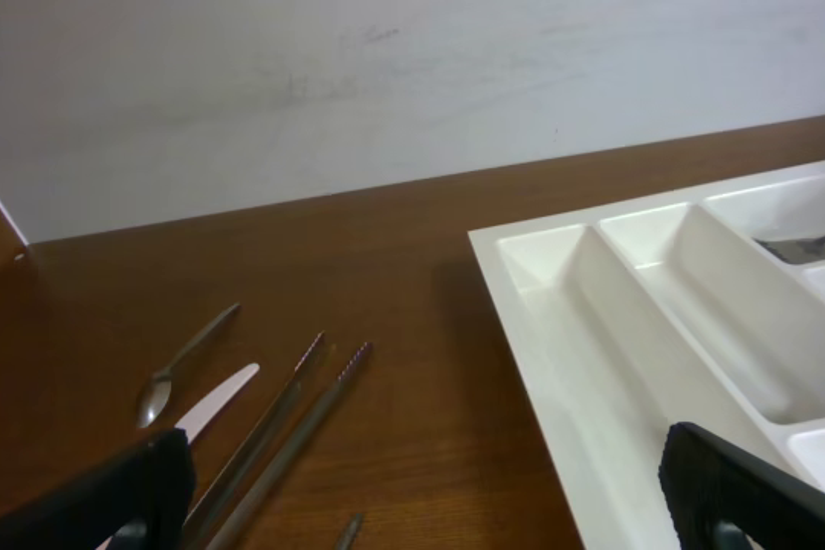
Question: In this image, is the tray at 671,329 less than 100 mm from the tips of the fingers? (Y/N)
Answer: N

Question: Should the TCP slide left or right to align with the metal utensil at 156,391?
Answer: left

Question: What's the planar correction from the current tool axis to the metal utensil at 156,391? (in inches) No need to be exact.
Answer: 8 left / 6 down

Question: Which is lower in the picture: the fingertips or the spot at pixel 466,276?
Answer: the fingertips

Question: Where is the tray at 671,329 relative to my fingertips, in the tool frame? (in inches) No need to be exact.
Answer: 5 right / 3 down / 7 forward

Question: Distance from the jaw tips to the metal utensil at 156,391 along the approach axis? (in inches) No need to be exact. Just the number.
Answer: 8

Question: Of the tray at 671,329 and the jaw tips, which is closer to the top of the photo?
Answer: the tray at 671,329

